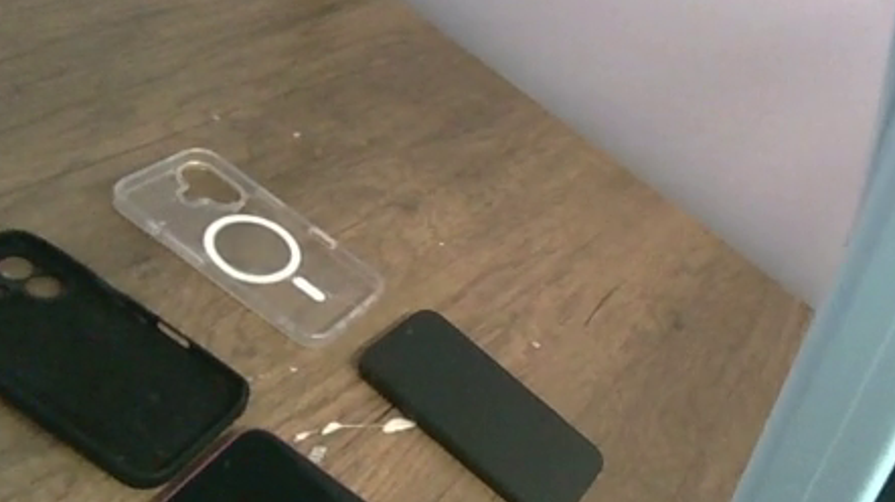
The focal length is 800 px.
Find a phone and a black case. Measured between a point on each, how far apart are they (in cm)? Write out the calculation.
Phone: at (442, 381), depth ≈ 46.1 cm
Black case: at (82, 361), depth ≈ 37.2 cm
Offset across the image ≈ 15.8 cm
Depth offset = 46.1 - 37.2 = 8.9 cm
Straight-line distance = √(offset across the image² + depth offset²) = √(15.8² + 8.9²) = 18.1 cm
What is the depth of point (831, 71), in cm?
70.1
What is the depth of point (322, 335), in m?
0.45
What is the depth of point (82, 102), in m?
0.49
